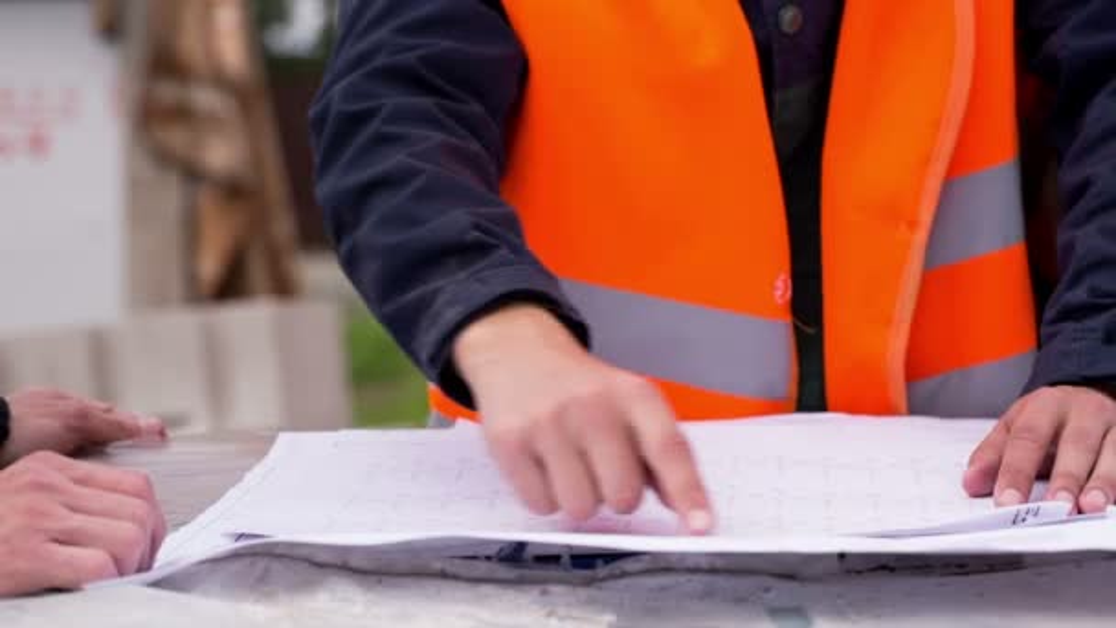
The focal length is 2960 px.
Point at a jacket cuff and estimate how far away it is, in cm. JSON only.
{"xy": [481, 305], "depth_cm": 198.7}
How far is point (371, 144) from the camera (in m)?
2.18
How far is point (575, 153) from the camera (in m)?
2.35
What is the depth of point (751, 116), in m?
2.31
